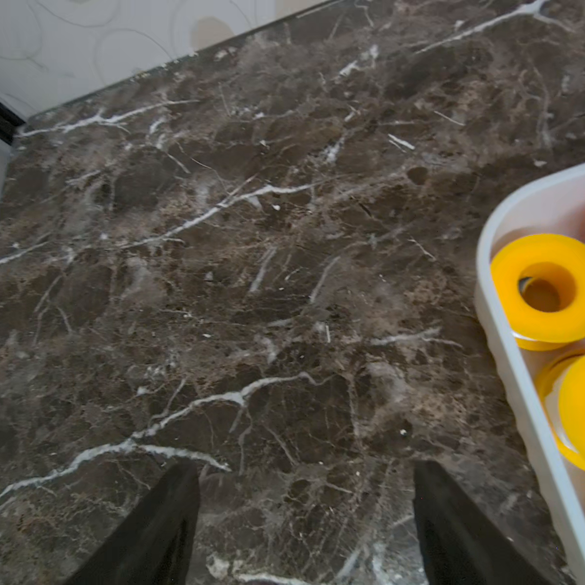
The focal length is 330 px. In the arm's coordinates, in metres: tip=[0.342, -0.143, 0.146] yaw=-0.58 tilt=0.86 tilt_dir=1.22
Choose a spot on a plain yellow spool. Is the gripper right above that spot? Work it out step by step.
Plain yellow spool: at (555, 289)
Going straight down, the gripper lands at: (355, 446)
Offset right in the image: about 0.124 m
Offset up in the image: about 0.081 m
Image right, in the arm's axes = (cos(yaw), sin(yaw)) = (cos(-0.58), sin(-0.58)) = (0.836, -0.548)
Image up, in the arm's axes = (-sin(yaw), cos(yaw)) = (0.548, 0.836)
Move = offset right * image right + offset up * image up = 0.124 * (0.836, -0.548) + 0.081 * (0.548, 0.836) = (0.148, 0.000) m
Goal = tip + move = (0.342, -0.143) + (0.148, 0.000) = (0.490, -0.143) m
Length of the move = sqrt(0.148^2 + 0.000^2) = 0.148 m
Lined up (within 0.02 m)? 0.148 >= 0.02, so no
